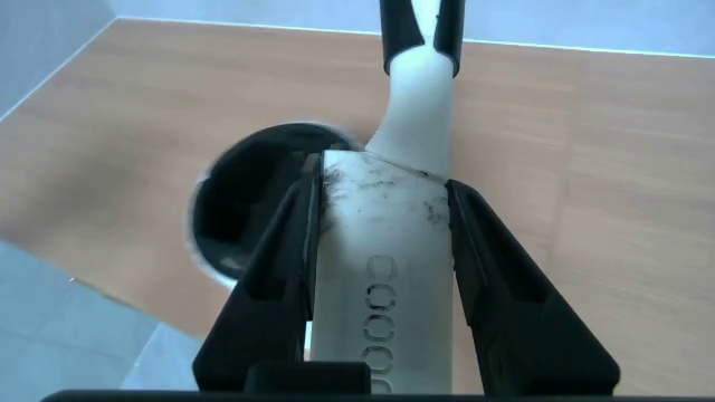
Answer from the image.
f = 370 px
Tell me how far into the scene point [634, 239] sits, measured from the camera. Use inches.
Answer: From where the picture was taken, point [634, 239] is about 15.9 in away.
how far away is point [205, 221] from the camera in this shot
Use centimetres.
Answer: Point [205, 221] sits 28.8 cm from the camera.
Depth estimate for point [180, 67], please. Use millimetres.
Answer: Looking through the camera, point [180, 67] is about 832 mm away.
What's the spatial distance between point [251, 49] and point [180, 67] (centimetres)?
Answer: The estimated distance from point [180, 67] to point [251, 49] is 18.6 cm.
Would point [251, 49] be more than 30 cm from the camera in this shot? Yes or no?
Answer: Yes
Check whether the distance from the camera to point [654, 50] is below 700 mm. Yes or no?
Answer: Yes
